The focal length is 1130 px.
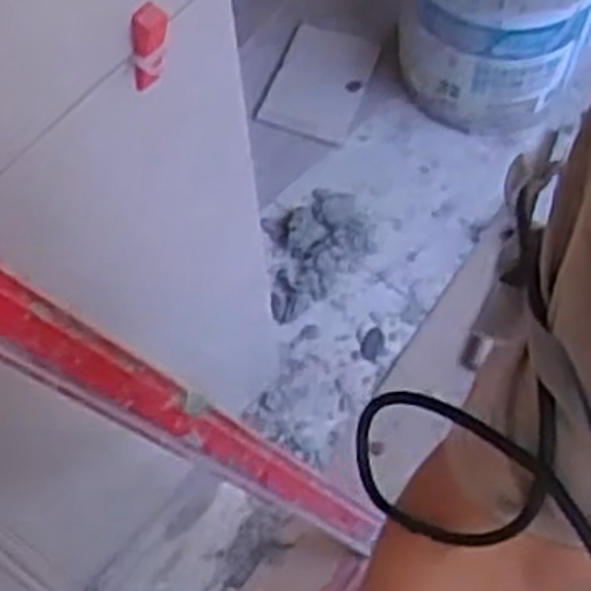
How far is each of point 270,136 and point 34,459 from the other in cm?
59.9

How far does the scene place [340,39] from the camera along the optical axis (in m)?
1.647

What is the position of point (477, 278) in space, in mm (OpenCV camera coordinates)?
(241, -22, 1492)

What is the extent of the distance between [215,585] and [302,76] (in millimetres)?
719

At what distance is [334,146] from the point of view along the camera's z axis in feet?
5.204

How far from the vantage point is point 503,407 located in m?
0.395

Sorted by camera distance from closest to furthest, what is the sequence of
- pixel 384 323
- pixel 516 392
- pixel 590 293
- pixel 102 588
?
pixel 590 293 → pixel 516 392 → pixel 102 588 → pixel 384 323

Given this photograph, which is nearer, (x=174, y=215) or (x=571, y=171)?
(x=571, y=171)

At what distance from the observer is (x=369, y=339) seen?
4.834 feet

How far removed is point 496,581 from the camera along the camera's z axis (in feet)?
1.469

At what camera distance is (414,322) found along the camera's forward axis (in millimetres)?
1477

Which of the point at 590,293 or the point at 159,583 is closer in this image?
the point at 590,293

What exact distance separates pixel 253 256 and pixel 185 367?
0.182 metres

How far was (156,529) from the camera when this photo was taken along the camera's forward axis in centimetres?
135.8

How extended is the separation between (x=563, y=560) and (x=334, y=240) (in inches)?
43.40

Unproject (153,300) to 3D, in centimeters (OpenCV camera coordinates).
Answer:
(-18.2, 0.6, 144.0)

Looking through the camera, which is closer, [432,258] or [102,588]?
[102,588]

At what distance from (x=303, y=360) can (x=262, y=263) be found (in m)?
0.145

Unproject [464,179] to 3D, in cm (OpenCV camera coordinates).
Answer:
(23.5, -16.1, 157.0)

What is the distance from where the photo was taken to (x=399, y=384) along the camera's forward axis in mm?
1455

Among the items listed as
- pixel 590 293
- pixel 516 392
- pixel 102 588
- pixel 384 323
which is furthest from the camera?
pixel 384 323

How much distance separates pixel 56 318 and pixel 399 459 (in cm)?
78.3

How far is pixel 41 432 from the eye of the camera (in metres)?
1.209
